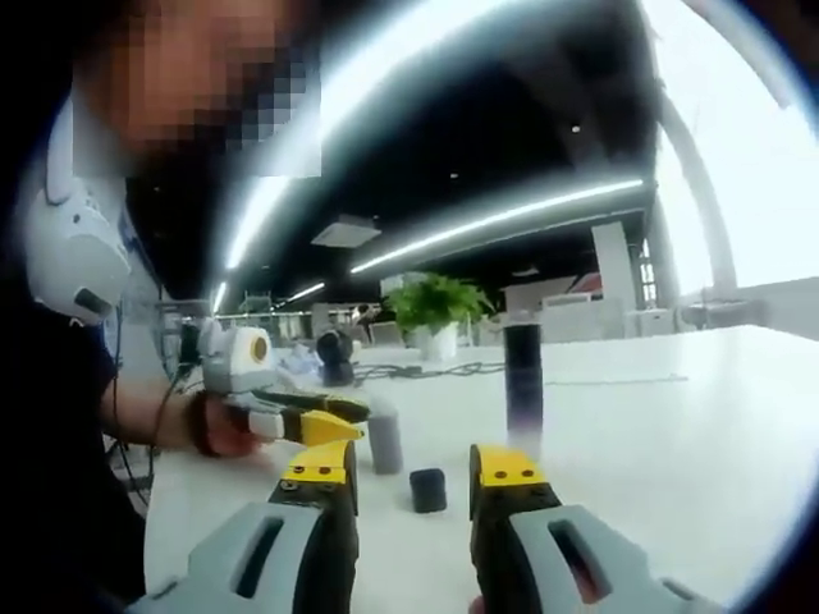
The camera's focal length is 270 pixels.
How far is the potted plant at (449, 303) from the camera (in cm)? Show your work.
Physical span: about 30.8 cm
Edge pixels: (409, 334), (474, 285)
Span in pixels = sqrt((474 - 409)^2 + (334 - 285)^2) = 81 px
Distance = focal length * physical span / span in pixels = 270 * 30.8 / 81 = 102.7 cm
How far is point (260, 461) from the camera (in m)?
0.226
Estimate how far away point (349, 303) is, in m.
5.520
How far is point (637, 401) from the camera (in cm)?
25.0
